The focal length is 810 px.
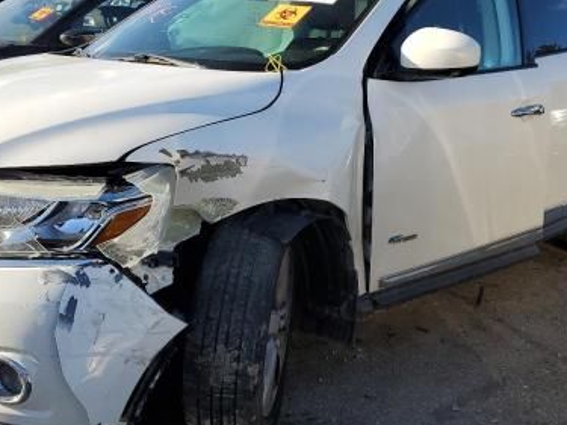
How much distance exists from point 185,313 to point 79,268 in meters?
0.49

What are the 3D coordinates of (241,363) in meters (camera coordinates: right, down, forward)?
(-0.13, 0.47, 2.56)

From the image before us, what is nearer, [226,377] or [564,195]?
[226,377]

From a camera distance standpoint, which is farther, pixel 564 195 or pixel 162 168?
pixel 564 195

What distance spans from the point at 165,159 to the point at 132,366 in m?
0.61

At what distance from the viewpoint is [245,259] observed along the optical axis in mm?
2592

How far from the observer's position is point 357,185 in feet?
9.78

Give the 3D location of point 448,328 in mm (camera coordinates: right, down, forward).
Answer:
(810, 573, 4065)

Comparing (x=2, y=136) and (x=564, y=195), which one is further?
(x=564, y=195)

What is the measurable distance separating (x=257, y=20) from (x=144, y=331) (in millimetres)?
1577

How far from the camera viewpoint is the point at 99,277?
2198mm

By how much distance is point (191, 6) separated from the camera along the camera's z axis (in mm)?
3753

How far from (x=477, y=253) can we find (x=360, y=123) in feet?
3.39

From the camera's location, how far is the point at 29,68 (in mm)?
3305

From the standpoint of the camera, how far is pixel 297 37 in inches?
124

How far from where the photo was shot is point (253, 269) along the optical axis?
102 inches

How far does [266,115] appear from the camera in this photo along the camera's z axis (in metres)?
2.70

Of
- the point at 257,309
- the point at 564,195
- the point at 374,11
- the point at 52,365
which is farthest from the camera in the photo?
the point at 564,195

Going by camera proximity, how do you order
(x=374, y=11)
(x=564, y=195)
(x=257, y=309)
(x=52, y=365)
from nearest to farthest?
(x=52, y=365) → (x=257, y=309) → (x=374, y=11) → (x=564, y=195)

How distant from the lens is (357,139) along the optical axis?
2.95m

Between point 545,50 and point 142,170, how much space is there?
2475 millimetres

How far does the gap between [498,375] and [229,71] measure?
179cm

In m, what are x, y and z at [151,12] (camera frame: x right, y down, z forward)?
(-0.64, -0.98, 3.93)
